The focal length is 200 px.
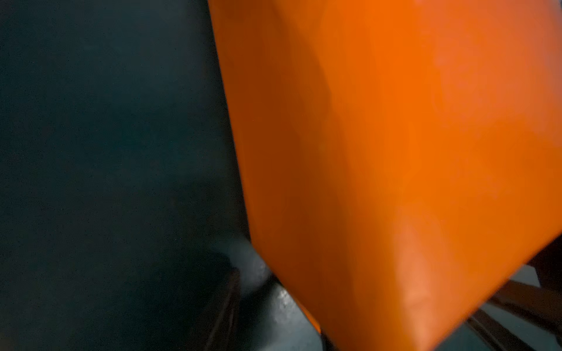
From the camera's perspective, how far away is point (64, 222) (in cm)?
7.4

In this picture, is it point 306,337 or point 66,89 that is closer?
point 66,89

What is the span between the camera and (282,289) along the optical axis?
0.336 feet

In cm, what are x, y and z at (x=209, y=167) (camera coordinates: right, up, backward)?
(-3.3, 0.2, -9.5)

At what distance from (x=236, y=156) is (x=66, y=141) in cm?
6.6

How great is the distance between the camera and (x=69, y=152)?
0.08 metres

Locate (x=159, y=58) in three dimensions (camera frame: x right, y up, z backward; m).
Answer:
(-0.056, 0.050, -0.092)

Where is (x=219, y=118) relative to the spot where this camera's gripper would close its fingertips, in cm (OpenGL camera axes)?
(-3.0, 7.5, -0.3)

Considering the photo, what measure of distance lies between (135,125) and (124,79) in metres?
0.02

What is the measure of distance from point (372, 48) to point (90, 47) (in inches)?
4.37

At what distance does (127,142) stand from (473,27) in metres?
0.12

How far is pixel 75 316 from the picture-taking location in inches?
2.86

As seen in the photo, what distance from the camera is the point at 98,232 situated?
0.08 meters

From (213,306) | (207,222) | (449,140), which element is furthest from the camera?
(207,222)

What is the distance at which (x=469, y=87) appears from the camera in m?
0.05

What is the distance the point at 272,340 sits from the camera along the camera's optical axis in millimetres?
98

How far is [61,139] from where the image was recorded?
3.00 inches

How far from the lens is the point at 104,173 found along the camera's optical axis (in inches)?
3.14

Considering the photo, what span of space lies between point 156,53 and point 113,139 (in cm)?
4.3

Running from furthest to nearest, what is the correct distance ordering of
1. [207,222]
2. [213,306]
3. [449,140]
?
[207,222] > [213,306] > [449,140]

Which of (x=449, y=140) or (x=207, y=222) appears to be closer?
(x=449, y=140)

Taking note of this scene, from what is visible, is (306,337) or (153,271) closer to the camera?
(153,271)

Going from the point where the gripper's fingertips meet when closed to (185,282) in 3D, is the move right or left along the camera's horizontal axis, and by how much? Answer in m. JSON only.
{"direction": "left", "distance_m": 0.041}

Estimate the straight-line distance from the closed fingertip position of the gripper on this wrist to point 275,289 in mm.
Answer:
9

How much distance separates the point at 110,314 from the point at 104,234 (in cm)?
2.9

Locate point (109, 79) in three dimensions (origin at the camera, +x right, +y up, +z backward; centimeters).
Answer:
(-7.3, 3.7, -8.4)

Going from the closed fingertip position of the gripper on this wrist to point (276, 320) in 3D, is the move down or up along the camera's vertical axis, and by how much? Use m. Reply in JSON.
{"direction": "down", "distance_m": 0.021}
